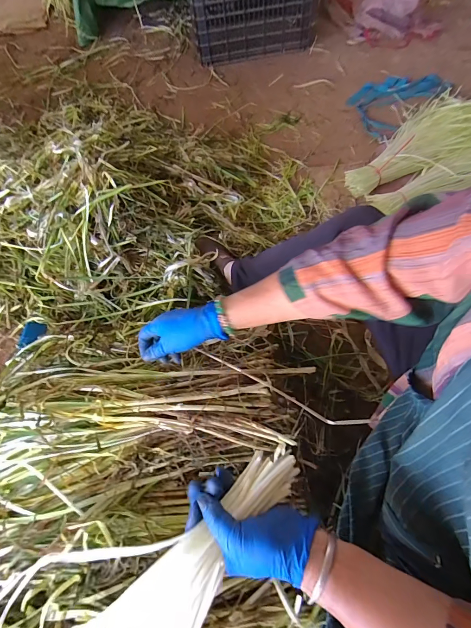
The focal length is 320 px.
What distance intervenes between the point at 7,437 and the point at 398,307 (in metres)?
0.54

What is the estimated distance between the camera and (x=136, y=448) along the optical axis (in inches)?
17.84

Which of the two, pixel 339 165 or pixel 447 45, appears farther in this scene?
pixel 447 45

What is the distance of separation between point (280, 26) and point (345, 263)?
1.42 m

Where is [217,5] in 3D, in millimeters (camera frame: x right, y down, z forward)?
(-69, -1204, 1195)

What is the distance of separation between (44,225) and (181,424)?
648 millimetres

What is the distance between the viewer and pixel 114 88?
125.5cm

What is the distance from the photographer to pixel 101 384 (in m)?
0.49

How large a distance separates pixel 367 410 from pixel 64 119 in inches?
53.05

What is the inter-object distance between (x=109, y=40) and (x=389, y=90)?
1237 millimetres

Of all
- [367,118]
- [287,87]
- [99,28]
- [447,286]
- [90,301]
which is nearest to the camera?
[447,286]

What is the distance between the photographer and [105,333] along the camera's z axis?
0.67 m

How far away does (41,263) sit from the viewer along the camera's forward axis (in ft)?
2.61

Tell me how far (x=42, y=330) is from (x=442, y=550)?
33.27 inches

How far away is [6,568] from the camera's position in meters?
0.42

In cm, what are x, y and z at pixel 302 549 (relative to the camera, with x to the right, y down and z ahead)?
(6.1, 21.3, 30.2)

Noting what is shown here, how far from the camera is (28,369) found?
2.050ft

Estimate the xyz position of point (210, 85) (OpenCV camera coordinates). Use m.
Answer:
(-0.102, -0.930, 1.263)

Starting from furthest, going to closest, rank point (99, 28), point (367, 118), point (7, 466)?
1. point (99, 28)
2. point (367, 118)
3. point (7, 466)

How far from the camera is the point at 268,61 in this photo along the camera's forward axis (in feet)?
4.25

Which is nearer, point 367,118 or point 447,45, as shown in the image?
point 367,118

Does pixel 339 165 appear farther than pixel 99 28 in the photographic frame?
No

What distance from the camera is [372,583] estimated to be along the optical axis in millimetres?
287
